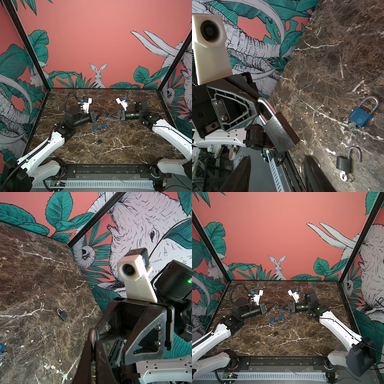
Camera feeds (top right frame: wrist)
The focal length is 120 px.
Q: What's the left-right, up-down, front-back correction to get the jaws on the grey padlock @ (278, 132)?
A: Looks like 3 mm to the right, 20 mm up and 11 mm forward.
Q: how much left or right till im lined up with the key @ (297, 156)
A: From here, 79 mm to the right.
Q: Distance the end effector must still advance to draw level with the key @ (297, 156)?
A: That'd be 217 mm.
